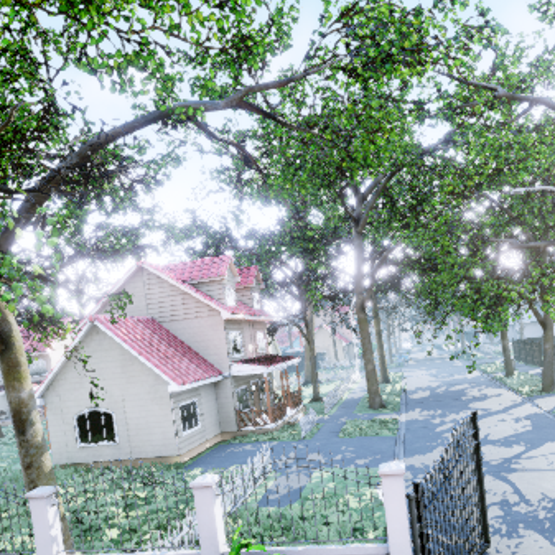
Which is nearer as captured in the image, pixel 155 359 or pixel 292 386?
pixel 155 359

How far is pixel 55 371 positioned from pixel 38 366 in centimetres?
3070

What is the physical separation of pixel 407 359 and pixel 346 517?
205 feet

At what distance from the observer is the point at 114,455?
72.7 ft

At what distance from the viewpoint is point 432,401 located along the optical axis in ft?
105

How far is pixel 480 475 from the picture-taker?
397 inches

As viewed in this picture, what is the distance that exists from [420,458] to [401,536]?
11027 millimetres

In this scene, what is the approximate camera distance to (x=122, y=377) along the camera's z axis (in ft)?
73.6

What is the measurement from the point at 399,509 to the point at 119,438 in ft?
55.9

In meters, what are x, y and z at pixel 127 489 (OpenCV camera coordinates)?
(-5.04, 7.25, 17.07)

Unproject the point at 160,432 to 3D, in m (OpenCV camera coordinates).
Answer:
(-4.92, 6.69, 21.76)

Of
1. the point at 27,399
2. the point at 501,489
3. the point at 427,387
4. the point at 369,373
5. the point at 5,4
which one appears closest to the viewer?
the point at 5,4

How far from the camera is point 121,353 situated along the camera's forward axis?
22.5m

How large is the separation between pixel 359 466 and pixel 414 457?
89.8 inches

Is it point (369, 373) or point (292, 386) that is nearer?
point (369, 373)

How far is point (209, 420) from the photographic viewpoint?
25170mm

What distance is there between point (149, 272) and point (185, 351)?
4892mm

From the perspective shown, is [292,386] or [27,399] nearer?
[27,399]

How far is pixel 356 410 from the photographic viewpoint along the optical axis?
31139mm

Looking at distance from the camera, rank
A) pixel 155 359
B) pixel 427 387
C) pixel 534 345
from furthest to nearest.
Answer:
1. pixel 534 345
2. pixel 427 387
3. pixel 155 359

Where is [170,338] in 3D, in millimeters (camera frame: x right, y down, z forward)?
(-5239, 3253, 26233)

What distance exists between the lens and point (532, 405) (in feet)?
85.8

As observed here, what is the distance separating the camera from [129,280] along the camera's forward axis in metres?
28.3
